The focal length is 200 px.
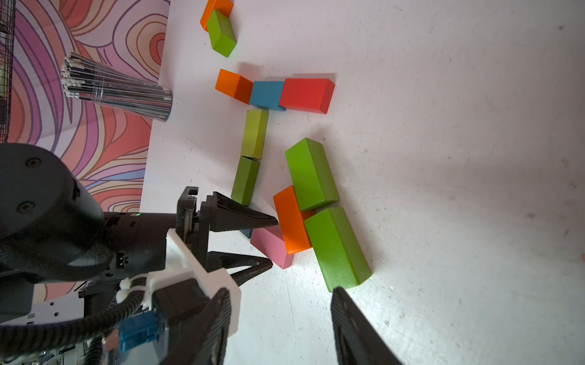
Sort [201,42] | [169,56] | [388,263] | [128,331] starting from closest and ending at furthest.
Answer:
[128,331]
[388,263]
[201,42]
[169,56]

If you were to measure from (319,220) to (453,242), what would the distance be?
0.313ft

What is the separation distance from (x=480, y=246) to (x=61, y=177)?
271 millimetres

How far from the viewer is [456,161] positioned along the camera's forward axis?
0.473ft

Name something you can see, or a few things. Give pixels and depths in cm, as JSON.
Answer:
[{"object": "red block", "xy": [307, 93], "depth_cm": 21.7}, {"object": "pink block", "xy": [278, 253], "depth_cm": 23.0}]

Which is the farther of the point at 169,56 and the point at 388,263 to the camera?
the point at 169,56

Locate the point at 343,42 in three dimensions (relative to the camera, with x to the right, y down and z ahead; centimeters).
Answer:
(6.3, -13.4, 20.9)

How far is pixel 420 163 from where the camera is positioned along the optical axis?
0.520 ft

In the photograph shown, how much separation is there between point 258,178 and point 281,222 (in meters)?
0.090

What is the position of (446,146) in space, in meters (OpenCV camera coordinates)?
(0.120, -0.024, 0.149)

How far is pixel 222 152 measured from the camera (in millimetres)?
350

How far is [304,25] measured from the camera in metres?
0.246

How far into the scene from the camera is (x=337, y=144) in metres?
0.207

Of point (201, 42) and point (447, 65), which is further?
point (201, 42)

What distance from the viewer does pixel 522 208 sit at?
0.403ft

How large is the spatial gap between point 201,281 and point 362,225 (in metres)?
0.137

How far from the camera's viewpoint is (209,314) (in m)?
0.076

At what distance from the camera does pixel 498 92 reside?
13.2 centimetres
